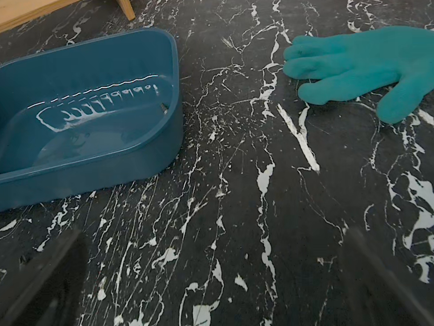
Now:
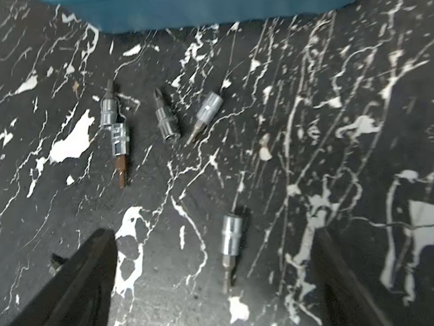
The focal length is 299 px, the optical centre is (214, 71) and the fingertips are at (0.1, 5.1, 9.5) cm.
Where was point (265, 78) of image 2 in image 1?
[108, 232]
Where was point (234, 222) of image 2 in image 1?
out of view
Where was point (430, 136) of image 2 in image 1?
[206, 254]
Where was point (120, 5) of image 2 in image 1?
[2, 190]
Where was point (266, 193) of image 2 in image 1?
out of view
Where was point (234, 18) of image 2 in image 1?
[91, 188]
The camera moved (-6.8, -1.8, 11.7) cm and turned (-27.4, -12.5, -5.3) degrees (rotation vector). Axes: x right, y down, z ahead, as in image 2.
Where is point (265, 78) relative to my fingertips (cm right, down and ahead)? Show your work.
Match in image 1: (108, 232)
Lens distortion: small
Without the rotation = (108, 232) rotated by (27.4, 12.5, 5.3) degrees = (180, 66)
Shift in x = 180 - 265 = -85 px
Pixels from centre = 180 - 214 = -34 px
Depth = (focal length * move right - pixels from centre * move ahead) / shift = (299 * (-6.8) - (-34) * 11.7) / (-85) = (-2033.2 - (-397.8)) / (-85) = -1635.4 / (-85) = 19.2 cm
Right of the camera = (x - centre x) * depth / focal length = (265 - 214) * 19.2 / 299 = 3.3 cm
Down from the camera = (y - centre y) * depth / focal length = (78 - 71) * 19.2 / 299 = 0.4 cm
Offset = (right, down, depth) - fingertips = (3.3, 0.4, 19.2) - (0.1, 5.1, 9.5) = (3.2, -4.7, 9.7) cm
Between the fingers? no
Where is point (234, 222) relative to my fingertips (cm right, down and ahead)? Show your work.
Match in image 1: out of view, so can't triangulate
Depth ~ 15.8 cm
Right of the camera ~ 1.1 cm
Down from the camera ~ 7.4 cm
Offset = (right, down, depth) - fingertips = (1.1, 7.4, 15.8) - (0.1, 5.1, 9.5) = (1.0, 2.3, 6.3) cm
Between the fingers? no
